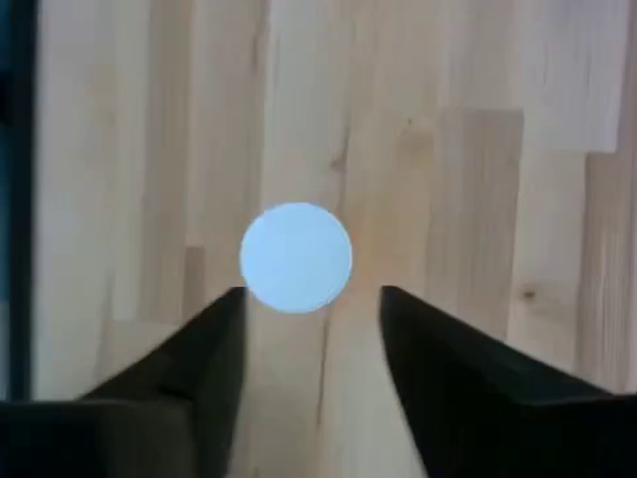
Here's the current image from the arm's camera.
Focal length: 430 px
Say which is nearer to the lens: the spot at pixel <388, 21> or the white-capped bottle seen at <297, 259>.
The white-capped bottle seen at <297, 259>.
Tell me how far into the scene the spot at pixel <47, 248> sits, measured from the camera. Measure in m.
0.250 metres.
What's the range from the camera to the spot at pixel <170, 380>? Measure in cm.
6.1 centimetres.
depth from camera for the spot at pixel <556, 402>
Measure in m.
0.057 metres.
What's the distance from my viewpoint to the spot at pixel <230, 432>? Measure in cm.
8.1 centimetres.
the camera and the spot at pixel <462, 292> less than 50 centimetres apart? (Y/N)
Y.
